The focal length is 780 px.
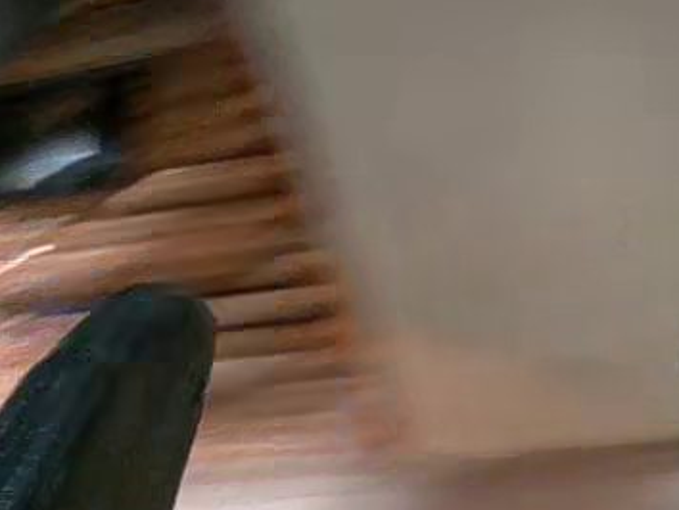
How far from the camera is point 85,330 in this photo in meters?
0.081

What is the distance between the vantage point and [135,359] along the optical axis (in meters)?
0.079

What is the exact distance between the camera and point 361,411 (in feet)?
2.936

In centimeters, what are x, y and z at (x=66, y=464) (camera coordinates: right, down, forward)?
(-2.2, 1.7, 6.5)

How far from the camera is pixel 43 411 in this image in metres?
0.069

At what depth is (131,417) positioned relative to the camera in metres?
0.076

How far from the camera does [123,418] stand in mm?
74

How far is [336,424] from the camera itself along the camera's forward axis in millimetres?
919

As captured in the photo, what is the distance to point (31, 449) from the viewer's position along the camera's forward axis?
6.5 centimetres

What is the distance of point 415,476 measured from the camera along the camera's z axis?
902 mm
